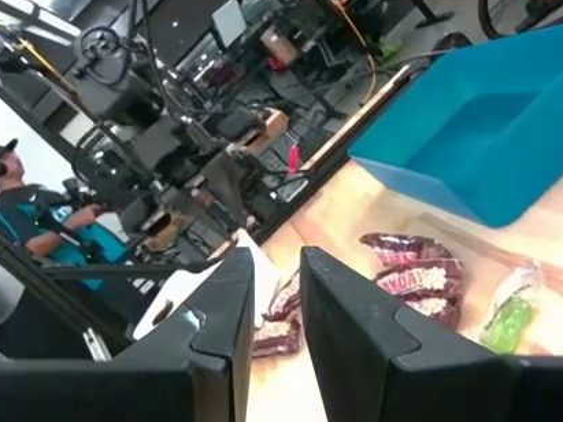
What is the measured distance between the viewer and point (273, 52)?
3.99 m

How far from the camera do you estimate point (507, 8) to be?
3133mm

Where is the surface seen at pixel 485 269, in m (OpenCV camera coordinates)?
(0.156, 0.044, 0.358)

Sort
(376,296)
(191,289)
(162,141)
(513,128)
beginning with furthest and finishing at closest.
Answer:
1. (191,289)
2. (162,141)
3. (513,128)
4. (376,296)

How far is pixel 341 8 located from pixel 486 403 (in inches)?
168.13

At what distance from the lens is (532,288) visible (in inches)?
12.30

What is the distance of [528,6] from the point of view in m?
2.84

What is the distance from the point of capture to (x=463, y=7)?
3768mm

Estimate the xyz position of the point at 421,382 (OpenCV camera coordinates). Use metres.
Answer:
(0.017, 0.021, 0.057)

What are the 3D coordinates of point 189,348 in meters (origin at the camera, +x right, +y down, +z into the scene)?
(-0.013, 0.019, 0.061)

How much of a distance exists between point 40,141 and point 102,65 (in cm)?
215.3

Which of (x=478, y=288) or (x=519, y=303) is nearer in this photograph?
(x=519, y=303)

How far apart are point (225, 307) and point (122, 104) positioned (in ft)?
1.32

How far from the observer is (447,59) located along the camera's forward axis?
0.58m

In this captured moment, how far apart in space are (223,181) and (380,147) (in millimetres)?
229

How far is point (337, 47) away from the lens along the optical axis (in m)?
4.20

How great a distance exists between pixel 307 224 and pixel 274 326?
0.755 ft

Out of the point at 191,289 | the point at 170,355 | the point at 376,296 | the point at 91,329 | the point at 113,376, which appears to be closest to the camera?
the point at 113,376

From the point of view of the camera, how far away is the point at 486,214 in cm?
37.3

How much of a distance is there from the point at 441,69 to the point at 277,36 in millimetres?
3603

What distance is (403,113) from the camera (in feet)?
1.91

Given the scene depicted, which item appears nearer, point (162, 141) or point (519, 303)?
point (519, 303)

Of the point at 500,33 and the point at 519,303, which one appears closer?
the point at 519,303
